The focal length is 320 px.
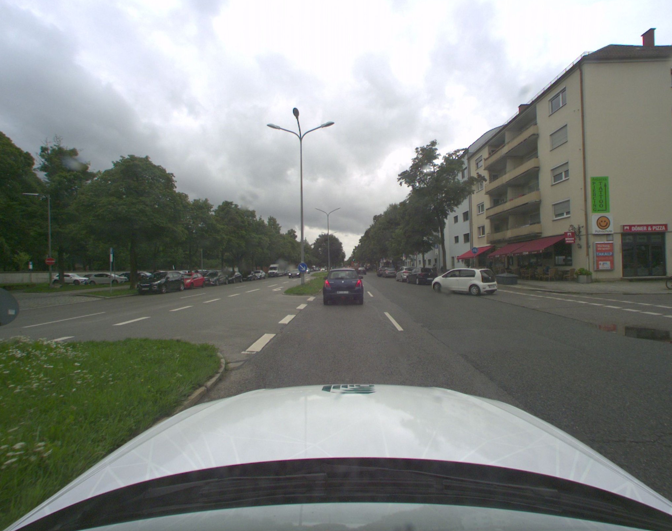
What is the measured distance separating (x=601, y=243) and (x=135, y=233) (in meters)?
33.9

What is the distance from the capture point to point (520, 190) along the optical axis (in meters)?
30.6

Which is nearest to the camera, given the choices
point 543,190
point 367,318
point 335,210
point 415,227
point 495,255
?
point 367,318

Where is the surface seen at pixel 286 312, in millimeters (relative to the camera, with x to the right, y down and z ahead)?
(-1670, 1573, 10830)

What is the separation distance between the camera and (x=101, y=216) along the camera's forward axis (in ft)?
77.0

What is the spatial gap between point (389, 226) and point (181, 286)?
33893 millimetres

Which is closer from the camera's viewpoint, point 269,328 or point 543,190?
point 269,328

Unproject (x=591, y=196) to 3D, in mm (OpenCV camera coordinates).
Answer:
(17012, -4528, 20867)

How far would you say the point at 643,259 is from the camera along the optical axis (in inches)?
963

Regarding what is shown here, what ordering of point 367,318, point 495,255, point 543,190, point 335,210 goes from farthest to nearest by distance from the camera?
point 335,210 → point 495,255 → point 543,190 → point 367,318

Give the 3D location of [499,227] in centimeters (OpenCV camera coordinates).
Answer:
(1955, -446, 3767)

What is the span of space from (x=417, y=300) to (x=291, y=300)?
573 centimetres

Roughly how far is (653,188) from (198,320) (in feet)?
92.9

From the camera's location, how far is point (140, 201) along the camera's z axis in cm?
2493

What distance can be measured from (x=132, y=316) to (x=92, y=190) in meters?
18.8

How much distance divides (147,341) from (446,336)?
19.7 feet

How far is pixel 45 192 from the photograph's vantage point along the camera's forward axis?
1168 inches

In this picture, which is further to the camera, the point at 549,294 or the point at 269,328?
the point at 549,294

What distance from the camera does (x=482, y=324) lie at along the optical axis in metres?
8.45

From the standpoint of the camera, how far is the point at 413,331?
751 cm

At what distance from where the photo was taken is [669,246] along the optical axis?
2072cm

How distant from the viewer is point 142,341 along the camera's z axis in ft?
19.9

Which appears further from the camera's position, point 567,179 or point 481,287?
point 567,179
